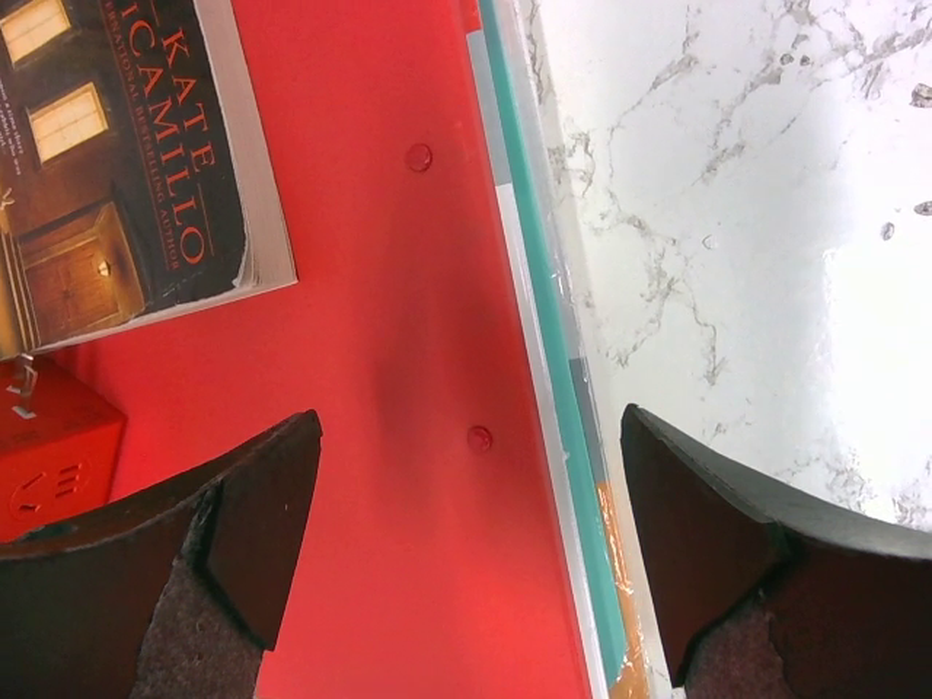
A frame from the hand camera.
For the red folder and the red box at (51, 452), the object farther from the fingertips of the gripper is the red box.
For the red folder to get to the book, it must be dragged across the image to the left.
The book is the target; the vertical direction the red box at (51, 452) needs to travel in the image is up.
